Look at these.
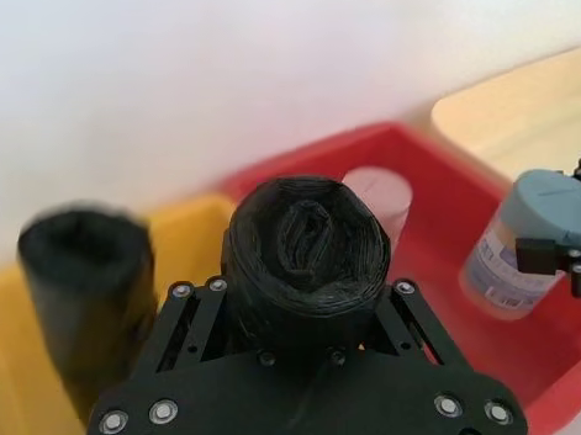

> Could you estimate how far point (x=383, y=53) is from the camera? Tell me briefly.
Maybe 40.1 cm.
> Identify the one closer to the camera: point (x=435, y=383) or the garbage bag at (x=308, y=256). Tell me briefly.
Point (x=435, y=383) is nearer the lens.
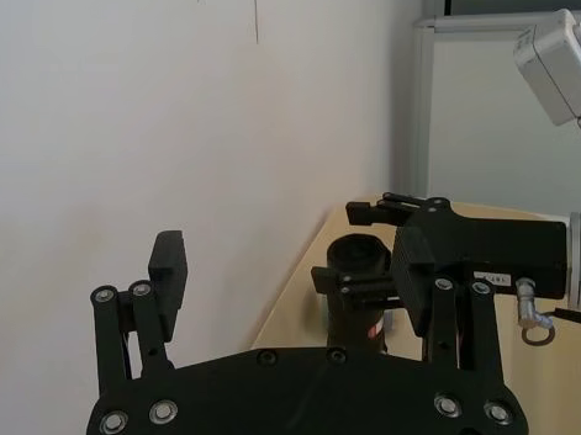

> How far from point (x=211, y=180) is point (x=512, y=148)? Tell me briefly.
66.9 cm or so.
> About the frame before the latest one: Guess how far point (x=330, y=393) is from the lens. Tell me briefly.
11.1 cm or so.
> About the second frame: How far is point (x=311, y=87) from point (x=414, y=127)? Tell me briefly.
Roughly 45.3 cm in a straight line.
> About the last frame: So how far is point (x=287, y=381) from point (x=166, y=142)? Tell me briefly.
About 22.9 cm.
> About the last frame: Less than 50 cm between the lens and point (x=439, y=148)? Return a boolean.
False
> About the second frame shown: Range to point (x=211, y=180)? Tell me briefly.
37.9 cm or so.
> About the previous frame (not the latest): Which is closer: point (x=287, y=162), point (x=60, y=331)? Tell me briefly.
Point (x=60, y=331) is in front.
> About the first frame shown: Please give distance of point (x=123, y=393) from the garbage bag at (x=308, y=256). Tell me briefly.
Roughly 5.7 cm in a straight line.
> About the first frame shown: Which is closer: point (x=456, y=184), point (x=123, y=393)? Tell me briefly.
Looks like point (x=123, y=393).
